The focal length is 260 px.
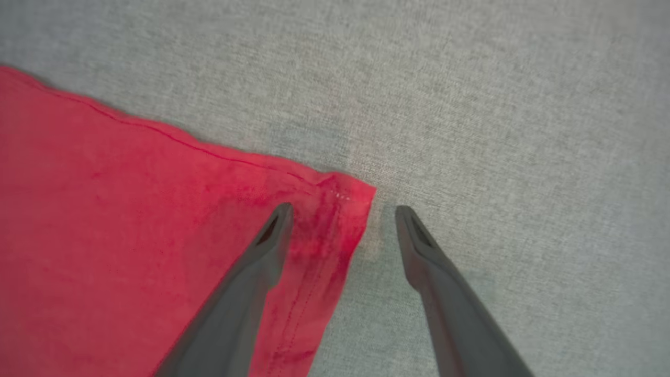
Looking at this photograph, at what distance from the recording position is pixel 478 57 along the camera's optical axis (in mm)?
111

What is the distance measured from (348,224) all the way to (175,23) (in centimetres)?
11.0

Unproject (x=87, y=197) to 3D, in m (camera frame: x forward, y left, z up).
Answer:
(0.105, 0.104, -0.005)

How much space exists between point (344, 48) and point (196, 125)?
70mm

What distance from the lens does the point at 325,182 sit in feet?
0.359

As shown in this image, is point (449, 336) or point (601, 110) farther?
point (601, 110)

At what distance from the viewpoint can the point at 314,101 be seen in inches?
4.25

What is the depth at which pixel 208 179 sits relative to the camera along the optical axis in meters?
0.107

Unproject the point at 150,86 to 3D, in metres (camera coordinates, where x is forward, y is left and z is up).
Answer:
(0.104, 0.076, 0.041)

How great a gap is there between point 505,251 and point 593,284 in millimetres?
56

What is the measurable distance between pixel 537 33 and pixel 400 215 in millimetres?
105

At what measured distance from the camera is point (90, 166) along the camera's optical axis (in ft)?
0.341

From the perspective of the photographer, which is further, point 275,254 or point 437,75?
point 437,75

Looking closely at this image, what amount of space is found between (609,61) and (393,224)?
130mm

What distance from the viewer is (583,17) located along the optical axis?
0.113 meters

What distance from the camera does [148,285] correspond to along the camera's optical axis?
0.361 ft

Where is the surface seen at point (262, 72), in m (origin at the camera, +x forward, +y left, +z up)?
(0.106, 0.029, 0.047)

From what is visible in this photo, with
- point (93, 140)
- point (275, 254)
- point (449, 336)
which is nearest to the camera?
point (449, 336)

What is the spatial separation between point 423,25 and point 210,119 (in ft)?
0.323

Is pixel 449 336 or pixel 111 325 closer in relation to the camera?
pixel 449 336

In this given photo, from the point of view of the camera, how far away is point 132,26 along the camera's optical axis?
4.01 inches

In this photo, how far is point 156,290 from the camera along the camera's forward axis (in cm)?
11.0

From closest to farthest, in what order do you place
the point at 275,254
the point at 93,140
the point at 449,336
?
the point at 449,336
the point at 275,254
the point at 93,140
